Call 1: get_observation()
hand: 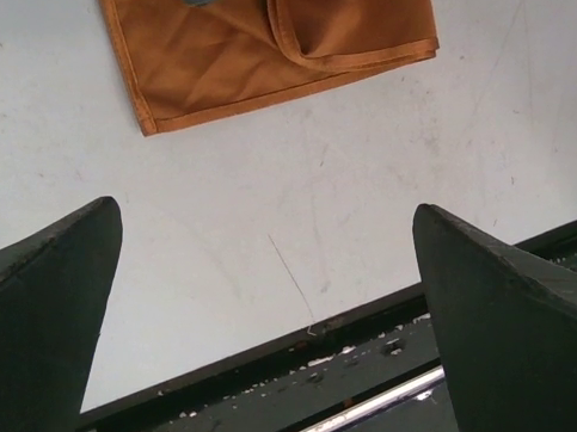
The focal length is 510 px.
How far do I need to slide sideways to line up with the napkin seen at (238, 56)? left: 1.7 centimetres
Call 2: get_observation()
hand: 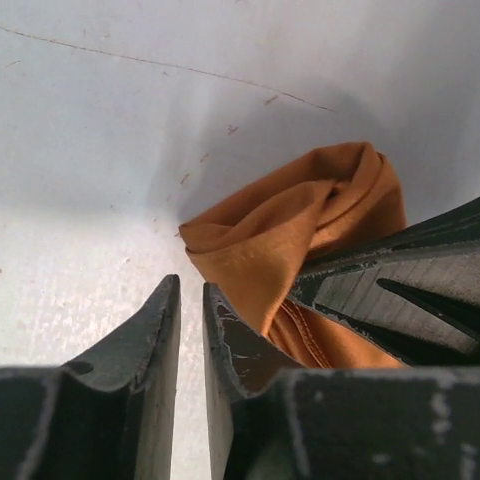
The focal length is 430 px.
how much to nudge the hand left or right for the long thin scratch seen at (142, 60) left: 1.6 centimetres
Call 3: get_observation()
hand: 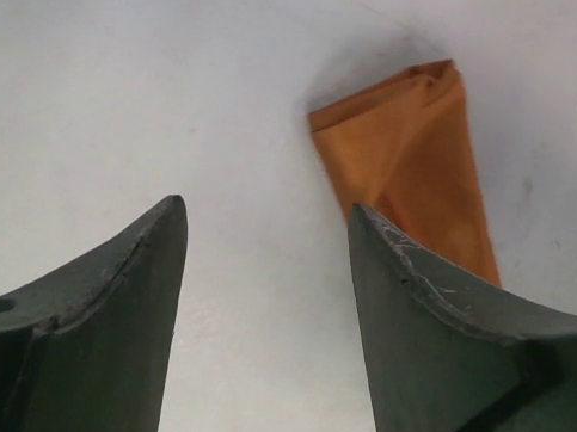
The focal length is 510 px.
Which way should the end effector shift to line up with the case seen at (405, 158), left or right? right
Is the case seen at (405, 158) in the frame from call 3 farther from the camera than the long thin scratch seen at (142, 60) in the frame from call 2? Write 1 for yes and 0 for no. 1
